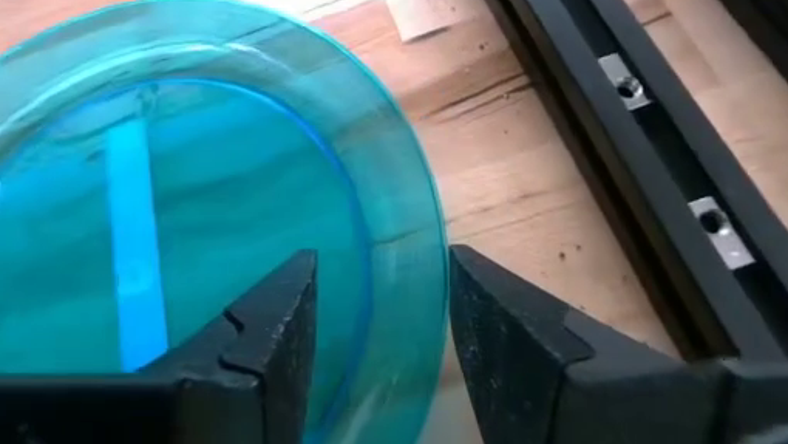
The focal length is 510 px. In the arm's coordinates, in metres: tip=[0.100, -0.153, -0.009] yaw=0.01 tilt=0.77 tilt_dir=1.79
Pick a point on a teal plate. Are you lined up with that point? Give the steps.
Teal plate: at (243, 197)
Spot straight below the gripper: (390, 276)
Gap right in the picture ≈ -0.038 m
Gap up in the picture ≈ 0.021 m
Picture right, in the arm's axes = (cos(yaw), sin(yaw)) = (cos(0.01), sin(0.01)) = (1.000, 0.010)
Picture up, in the arm's axes = (-sin(yaw), cos(yaw)) = (-0.010, 1.000)
Move = gap right × picture right + gap up × picture up = -0.038 × (1.000, 0.010) + 0.021 × (-0.010, 1.000) = (-0.038, 0.021) m
Goal = tip + move = (0.100, -0.153) + (-0.038, 0.021) = (0.062, -0.132) m
Length of the move = √((-0.038)² + 0.021²) = 0.043 m
Lined up (within 0.02 m)? 0.043 ≥ 0.02, so no
